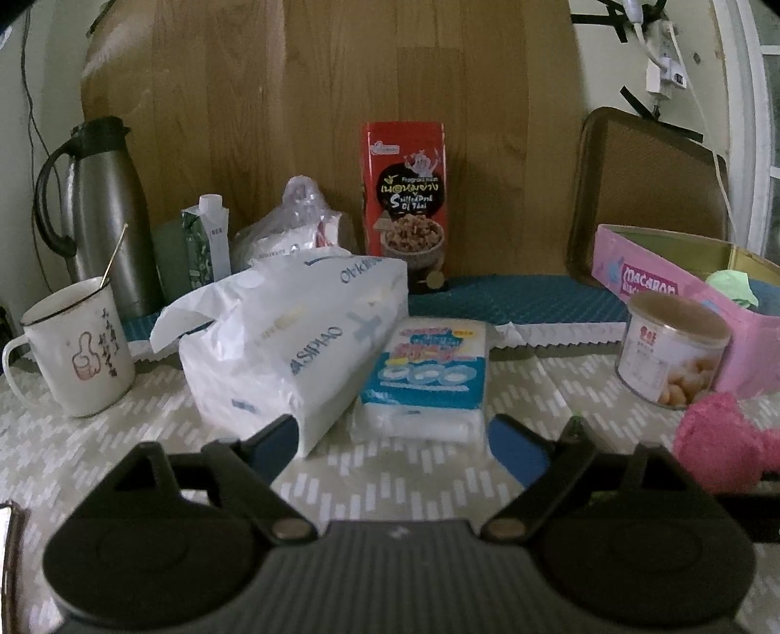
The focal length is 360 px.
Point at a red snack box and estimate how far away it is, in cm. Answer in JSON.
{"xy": [404, 164], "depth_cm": 34.2}
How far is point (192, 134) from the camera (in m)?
0.391
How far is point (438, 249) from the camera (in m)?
0.386
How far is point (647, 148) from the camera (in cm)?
41.6
